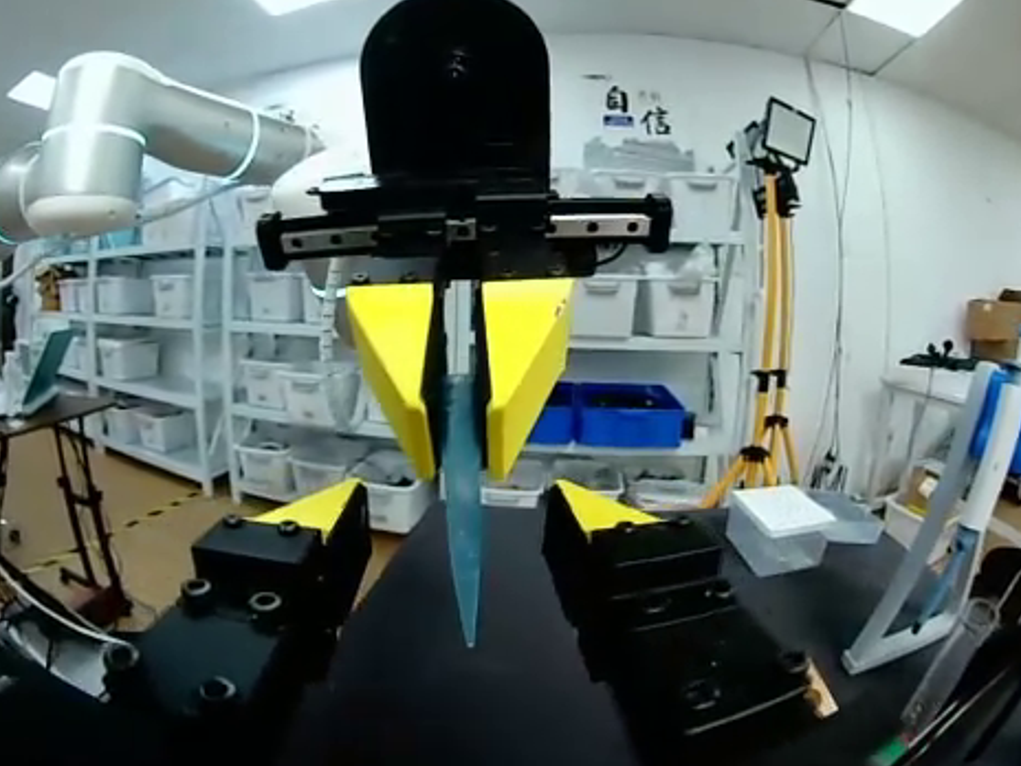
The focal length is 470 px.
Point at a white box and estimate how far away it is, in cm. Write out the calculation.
Pixel: (606, 300)
Endpoints: (604, 278), (604, 337)
Span in the image = 337 - 278 = 59 px
Real span ≈ 22.0 cm
Depth = focal length * real span / span in the image = 470 * 22.0 / 59 = 175.3 cm
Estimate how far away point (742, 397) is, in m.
1.554
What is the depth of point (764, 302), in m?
1.512
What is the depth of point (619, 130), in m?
2.180
